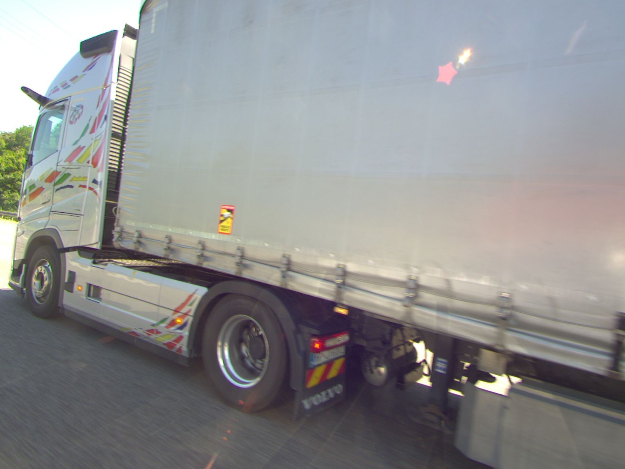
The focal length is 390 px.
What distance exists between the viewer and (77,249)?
526cm

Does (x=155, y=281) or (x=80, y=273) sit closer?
(x=155, y=281)

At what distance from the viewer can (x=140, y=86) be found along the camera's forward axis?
4593 millimetres

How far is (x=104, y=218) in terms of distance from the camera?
470 centimetres

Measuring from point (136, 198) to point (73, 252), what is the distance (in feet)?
5.09

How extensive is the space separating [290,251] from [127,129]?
2882mm

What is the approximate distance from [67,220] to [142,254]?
182 cm

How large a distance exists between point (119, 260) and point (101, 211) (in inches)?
24.9

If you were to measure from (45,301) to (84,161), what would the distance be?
6.28ft

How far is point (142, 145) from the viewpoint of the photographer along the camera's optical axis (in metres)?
4.47

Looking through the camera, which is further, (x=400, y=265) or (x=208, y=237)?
(x=208, y=237)

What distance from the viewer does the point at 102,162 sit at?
4.77 meters

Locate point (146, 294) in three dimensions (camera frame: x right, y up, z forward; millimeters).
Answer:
(-1700, -603, 4090)

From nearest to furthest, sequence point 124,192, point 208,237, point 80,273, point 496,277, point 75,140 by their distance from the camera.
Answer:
point 496,277, point 208,237, point 124,192, point 80,273, point 75,140

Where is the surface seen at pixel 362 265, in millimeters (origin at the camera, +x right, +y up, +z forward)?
(350, -206, 2652)

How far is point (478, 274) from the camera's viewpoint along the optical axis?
7.09 feet

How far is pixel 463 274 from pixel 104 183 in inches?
168

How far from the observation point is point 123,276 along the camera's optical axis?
4392 millimetres

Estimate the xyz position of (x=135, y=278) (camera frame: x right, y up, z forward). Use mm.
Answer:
(-1889, -455, 4273)

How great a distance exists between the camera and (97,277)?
15.3 feet

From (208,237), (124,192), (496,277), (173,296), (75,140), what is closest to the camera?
(496,277)

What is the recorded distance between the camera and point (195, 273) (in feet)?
15.7

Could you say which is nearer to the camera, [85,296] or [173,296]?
[173,296]
